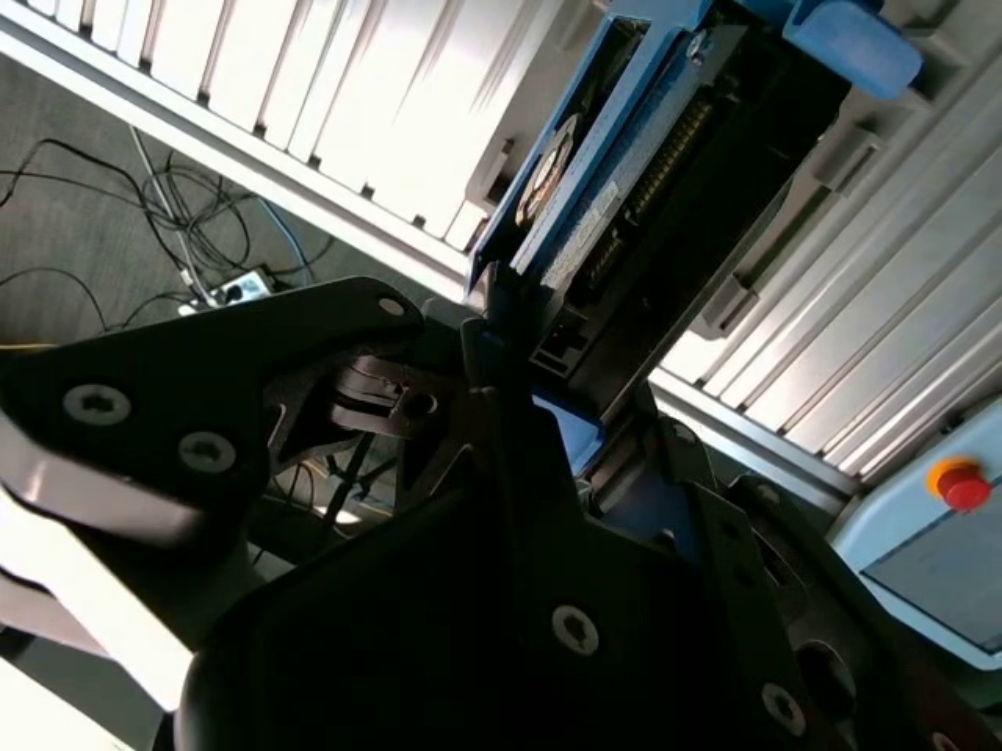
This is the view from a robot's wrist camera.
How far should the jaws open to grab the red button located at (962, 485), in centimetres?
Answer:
2.8
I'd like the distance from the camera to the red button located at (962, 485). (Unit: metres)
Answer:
0.426
